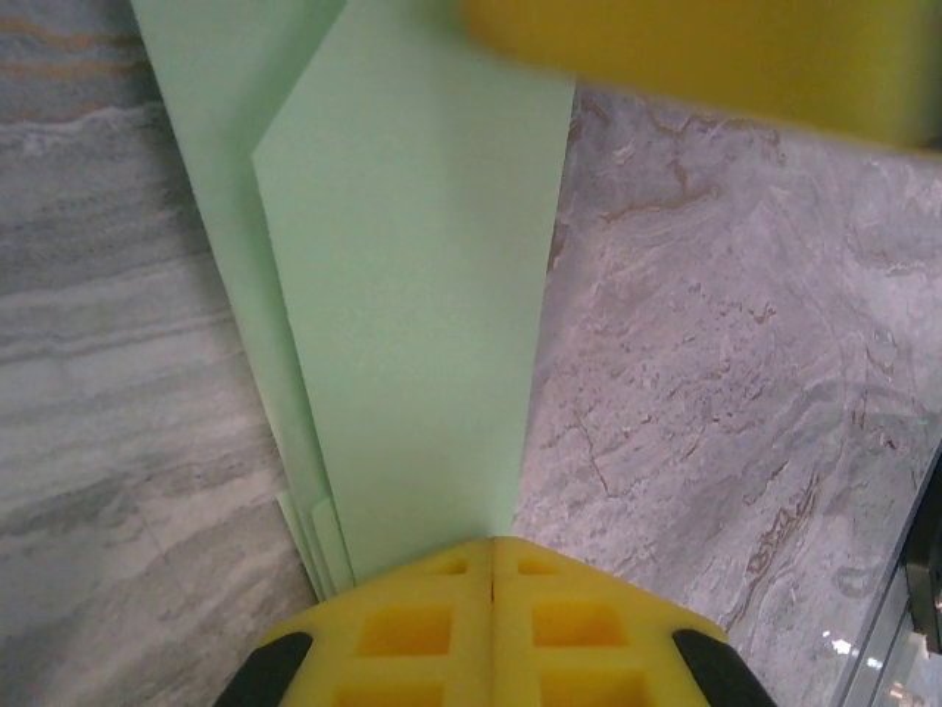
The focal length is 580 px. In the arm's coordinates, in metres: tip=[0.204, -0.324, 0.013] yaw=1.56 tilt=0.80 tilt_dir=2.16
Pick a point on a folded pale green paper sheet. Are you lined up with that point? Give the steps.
Folded pale green paper sheet: pixel (414, 293)
Spot straight below the gripper: (473, 565)
Error right in the image ≈ -0.016 m
Error up in the image ≈ 0.043 m
Image right, in the arm's axes = (cos(yaw), sin(yaw)) = (cos(1.56), sin(1.56)) = (0.011, 1.000)
Image up, in the arm's axes = (-sin(yaw), cos(yaw)) = (-1.000, 0.011)
Move = error right × image right + error up × image up = -0.016 × (0.011, 1.000) + 0.043 × (-1.000, 0.011) = (-0.043, -0.016) m
Goal = tip + move = (0.204, -0.324) + (-0.043, -0.016) = (0.161, -0.340) m
Distance to move = √((-0.043)² + (-0.016)²) = 0.046 m
Lined up (within 0.02 m)? 0.046 ≥ 0.02, so no
